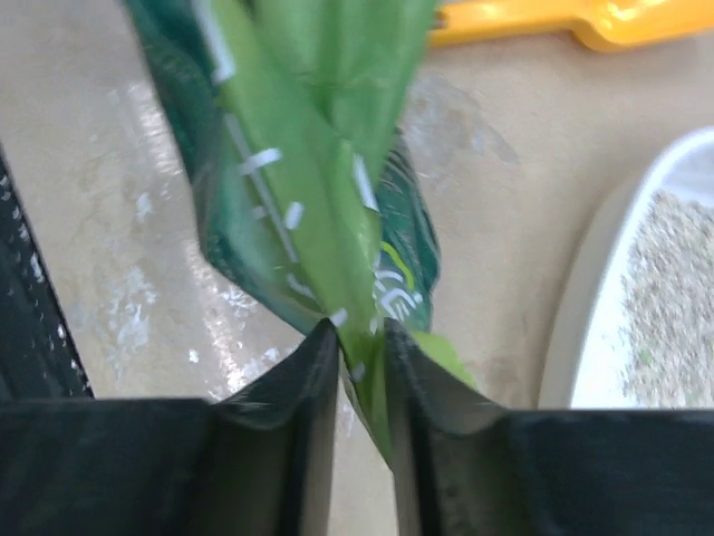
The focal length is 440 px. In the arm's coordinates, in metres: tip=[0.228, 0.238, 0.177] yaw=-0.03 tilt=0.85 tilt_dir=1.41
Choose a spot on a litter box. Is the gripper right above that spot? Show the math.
Litter box: at (588, 357)
Going straight down, the gripper lands at: (361, 327)
Error right in the image ≈ 0.149 m
Error up in the image ≈ -0.036 m
Image right, in the arm's axes = (cos(yaw), sin(yaw)) = (cos(-0.03), sin(-0.03)) = (1.000, -0.030)
Image up, in the arm's axes = (-sin(yaw), cos(yaw)) = (0.030, 1.000)
Move = error right × image right + error up × image up = 0.149 × (1.000, -0.030) + (-0.036) × (0.030, 1.000) = (0.148, -0.040) m
Target = tip + move = (0.228, 0.238) + (0.148, -0.040) = (0.376, 0.198) m
Distance to move = √(0.148² + (-0.040)²) = 0.153 m
Lined up (within 0.02 m)? 0.153 ≥ 0.02, so no
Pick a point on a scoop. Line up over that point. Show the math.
Scoop: at (608, 25)
Going straight down, the gripper lands at: (361, 327)
Error right in the image ≈ 0.184 m
Error up in the image ≈ 0.180 m
Image right, in the arm's axes = (cos(yaw), sin(yaw)) = (cos(-0.03), sin(-0.03)) = (1.000, -0.030)
Image up, in the arm's axes = (-sin(yaw), cos(yaw)) = (0.030, 1.000)
Move = error right × image right + error up × image up = 0.184 × (1.000, -0.030) + 0.180 × (0.030, 1.000) = (0.189, 0.174) m
Target = tip + move = (0.228, 0.238) + (0.189, 0.174) = (0.417, 0.412) m
Distance to move = √(0.189² + 0.174²) = 0.257 m
Lined up before the move (within 0.02 m)? 0.257 ≥ 0.02, so no
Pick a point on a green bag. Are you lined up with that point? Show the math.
Green bag: at (281, 92)
Going straight down, the gripper lands at: (361, 327)
Error right in the image ≈ -0.025 m
Error up in the image ≈ 0.068 m
Image right, in the arm's axes = (cos(yaw), sin(yaw)) = (cos(-0.03), sin(-0.03)) = (1.000, -0.030)
Image up, in the arm's axes = (-sin(yaw), cos(yaw)) = (0.030, 1.000)
Move = error right × image right + error up × image up = -0.025 × (1.000, -0.030) + 0.068 × (0.030, 1.000) = (-0.023, 0.069) m
Target = tip + move = (0.228, 0.238) + (-0.023, 0.069) = (0.205, 0.307) m
Distance to move = √((-0.023)² + 0.069²) = 0.073 m
Lined up (within 0.02 m)? 0.073 ≥ 0.02, so no
